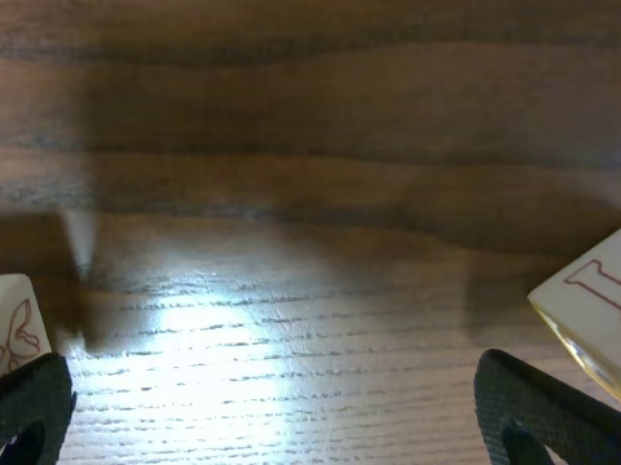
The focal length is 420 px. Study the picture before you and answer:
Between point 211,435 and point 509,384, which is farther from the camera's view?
point 211,435

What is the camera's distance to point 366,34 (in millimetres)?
86

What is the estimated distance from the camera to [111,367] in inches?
4.06

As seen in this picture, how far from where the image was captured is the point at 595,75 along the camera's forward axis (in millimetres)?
94

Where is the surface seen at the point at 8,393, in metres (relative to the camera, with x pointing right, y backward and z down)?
(-0.056, -0.071, 0.030)

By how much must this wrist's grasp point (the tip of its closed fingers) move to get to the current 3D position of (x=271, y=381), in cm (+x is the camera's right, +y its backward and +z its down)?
(0.0, -1.5, 0.4)

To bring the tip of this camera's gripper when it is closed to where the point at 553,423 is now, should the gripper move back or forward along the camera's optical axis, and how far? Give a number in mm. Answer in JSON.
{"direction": "back", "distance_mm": 23}

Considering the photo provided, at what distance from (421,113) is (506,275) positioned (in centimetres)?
4.5

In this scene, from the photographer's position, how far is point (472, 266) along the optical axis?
0.343ft

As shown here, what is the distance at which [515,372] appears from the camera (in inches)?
3.30

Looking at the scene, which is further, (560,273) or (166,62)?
(560,273)

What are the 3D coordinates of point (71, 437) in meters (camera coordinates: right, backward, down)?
(-0.066, -0.109, 0.056)

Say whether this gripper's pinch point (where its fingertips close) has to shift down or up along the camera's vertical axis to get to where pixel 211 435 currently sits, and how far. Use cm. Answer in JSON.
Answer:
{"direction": "down", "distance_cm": 2.1}

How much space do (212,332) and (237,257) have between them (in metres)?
0.021

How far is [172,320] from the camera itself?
101mm

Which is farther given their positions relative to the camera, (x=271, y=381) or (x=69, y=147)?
(x=271, y=381)

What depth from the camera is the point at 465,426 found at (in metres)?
0.119

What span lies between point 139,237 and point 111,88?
0.033 m

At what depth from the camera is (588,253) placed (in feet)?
0.339

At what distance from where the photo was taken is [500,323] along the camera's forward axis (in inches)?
4.34

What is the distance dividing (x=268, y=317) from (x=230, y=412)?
31 mm

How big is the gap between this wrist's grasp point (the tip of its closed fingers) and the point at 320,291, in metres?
0.025

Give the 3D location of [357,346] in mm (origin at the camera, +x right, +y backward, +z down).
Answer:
(12, -108, 29)

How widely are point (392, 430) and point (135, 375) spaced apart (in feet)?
0.233

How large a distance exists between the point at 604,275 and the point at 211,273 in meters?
0.086
